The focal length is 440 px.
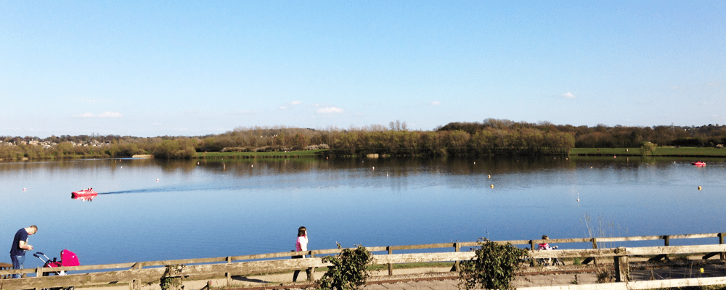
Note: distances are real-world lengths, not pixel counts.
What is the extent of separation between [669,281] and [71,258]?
14.8 meters

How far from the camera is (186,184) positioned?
6688cm

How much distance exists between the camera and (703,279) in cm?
728

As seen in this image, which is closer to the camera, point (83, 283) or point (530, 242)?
point (83, 283)

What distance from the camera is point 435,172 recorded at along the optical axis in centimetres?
7556

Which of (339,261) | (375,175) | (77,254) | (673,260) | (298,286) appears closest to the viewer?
(339,261)

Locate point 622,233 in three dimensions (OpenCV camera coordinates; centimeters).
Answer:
(1530, 524, 2608)

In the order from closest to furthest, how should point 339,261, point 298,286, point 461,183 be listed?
point 339,261
point 298,286
point 461,183

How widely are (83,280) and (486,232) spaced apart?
24.4 meters

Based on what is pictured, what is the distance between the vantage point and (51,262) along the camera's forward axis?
12.8 m

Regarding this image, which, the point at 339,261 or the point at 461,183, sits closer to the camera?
the point at 339,261

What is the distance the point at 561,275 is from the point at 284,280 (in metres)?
7.41

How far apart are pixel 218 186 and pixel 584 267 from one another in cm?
5680

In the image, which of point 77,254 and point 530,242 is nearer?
point 530,242

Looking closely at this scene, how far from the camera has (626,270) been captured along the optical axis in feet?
24.3

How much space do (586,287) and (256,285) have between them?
8.00m

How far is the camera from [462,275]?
7.17 m

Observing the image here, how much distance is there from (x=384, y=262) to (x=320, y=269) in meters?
8.11

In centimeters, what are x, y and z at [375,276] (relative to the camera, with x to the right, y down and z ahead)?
(32, 330, 1107)

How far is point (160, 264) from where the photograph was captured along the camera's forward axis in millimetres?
11039

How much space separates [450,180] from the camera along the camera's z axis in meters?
62.0

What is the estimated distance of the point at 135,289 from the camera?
7.05 meters

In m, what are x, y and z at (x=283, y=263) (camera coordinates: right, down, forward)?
(-1.20, 1.79, 6.67)
